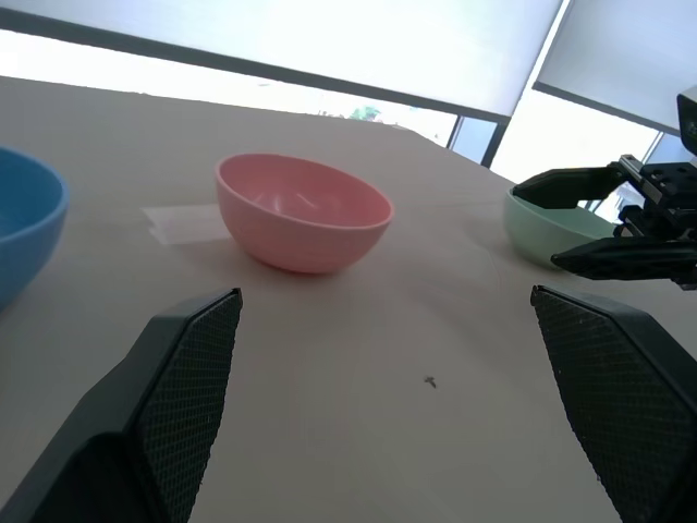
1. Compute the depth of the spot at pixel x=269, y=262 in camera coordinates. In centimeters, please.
About 30.9 cm
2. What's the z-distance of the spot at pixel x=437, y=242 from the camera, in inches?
About 17.7 in
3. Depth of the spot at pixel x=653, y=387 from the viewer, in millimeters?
About 64 mm
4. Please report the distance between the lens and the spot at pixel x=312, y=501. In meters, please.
About 0.172 m
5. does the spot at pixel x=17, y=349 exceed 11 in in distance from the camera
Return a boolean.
False
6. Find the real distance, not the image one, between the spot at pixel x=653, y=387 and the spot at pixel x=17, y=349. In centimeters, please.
About 24.5 cm
